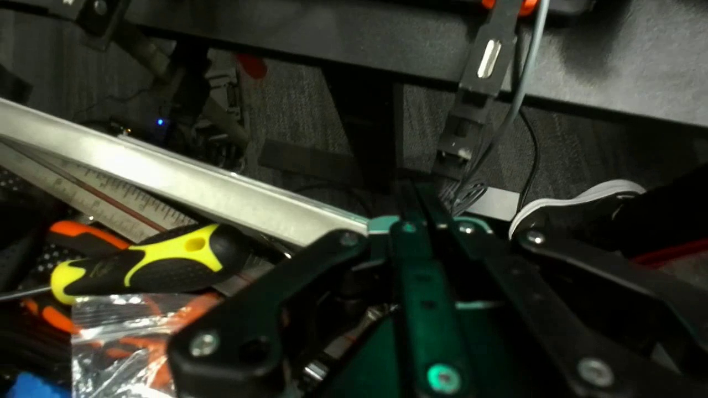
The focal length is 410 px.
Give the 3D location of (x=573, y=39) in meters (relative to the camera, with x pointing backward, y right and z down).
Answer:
(-0.243, 0.130, -0.097)

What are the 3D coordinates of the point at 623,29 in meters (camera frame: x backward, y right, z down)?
(-0.239, 0.157, -0.101)

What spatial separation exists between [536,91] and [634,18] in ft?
0.23

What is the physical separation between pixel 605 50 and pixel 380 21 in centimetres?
13.5

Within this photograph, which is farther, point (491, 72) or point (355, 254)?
point (491, 72)

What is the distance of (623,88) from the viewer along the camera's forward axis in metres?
0.23

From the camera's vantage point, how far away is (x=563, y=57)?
0.24 metres

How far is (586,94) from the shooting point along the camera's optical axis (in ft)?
0.77

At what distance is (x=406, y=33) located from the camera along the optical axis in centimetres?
25.9

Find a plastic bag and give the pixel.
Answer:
(128, 343)

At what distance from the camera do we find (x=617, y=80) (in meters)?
0.23

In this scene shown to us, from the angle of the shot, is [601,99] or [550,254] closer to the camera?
[550,254]

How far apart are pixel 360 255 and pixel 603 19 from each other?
230 mm

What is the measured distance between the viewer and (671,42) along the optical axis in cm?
23.2

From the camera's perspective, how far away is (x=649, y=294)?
97 mm

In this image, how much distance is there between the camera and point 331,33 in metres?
0.27

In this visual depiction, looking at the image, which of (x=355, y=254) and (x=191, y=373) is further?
(x=355, y=254)

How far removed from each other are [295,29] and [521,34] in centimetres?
14.4
